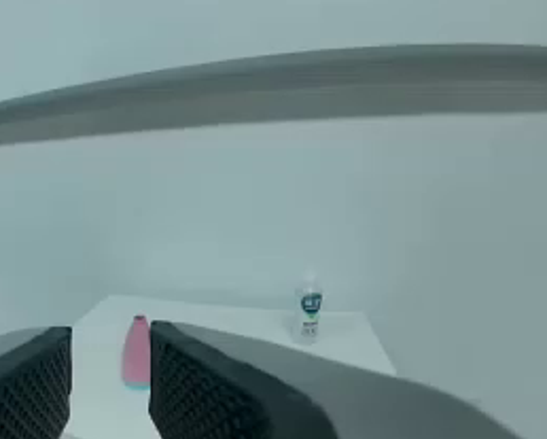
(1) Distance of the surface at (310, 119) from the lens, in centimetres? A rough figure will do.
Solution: 100cm
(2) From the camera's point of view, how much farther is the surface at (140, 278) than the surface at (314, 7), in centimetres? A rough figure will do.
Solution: 28cm
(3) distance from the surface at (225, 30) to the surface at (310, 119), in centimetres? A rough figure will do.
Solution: 36cm
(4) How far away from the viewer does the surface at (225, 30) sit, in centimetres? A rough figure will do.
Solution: 81cm
